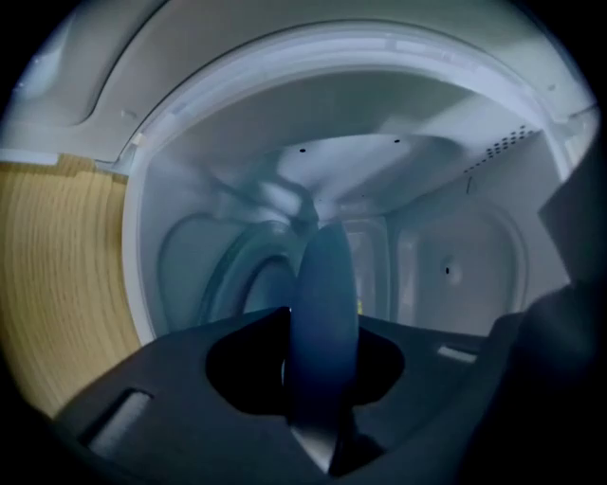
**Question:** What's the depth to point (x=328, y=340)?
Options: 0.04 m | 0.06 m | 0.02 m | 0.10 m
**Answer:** 0.06 m

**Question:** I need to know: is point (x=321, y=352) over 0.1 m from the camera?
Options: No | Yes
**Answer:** No

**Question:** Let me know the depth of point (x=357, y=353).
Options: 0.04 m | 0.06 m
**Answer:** 0.06 m

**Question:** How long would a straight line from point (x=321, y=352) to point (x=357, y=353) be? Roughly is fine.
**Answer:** 0.02 m

